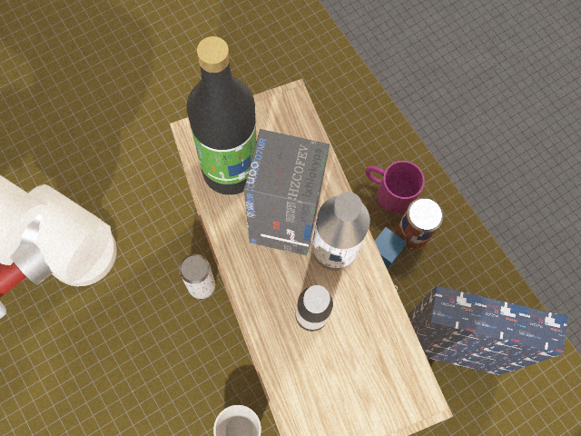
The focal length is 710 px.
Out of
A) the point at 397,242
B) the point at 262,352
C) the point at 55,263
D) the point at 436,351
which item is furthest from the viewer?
the point at 397,242

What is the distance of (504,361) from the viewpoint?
1177mm

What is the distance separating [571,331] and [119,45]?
1.515 meters

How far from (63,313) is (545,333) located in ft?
2.778

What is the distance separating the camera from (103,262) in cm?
131.8

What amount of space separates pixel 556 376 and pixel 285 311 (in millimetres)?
665

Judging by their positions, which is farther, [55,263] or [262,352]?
[55,263]

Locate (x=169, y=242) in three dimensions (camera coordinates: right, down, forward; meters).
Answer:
(-0.234, 0.048, 1.369)

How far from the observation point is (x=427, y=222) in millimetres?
1267

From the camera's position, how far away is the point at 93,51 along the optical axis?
4.908 ft

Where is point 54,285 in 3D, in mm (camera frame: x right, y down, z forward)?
(-445, 128, 1337)

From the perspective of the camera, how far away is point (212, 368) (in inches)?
51.07

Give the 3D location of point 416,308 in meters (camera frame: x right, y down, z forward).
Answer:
(0.211, 0.152, 1.190)

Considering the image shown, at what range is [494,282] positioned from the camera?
4.467 feet

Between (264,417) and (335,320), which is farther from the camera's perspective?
(264,417)

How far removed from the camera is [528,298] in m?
1.354

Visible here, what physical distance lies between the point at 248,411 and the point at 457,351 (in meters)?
0.368

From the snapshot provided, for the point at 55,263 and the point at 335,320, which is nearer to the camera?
the point at 335,320

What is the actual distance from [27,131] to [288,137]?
86.2cm

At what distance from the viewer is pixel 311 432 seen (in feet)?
2.822

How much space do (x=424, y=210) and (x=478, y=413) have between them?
38.2 cm

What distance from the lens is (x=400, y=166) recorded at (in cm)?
136.4

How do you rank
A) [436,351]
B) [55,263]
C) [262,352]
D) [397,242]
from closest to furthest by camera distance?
[262,352] < [55,263] < [436,351] < [397,242]
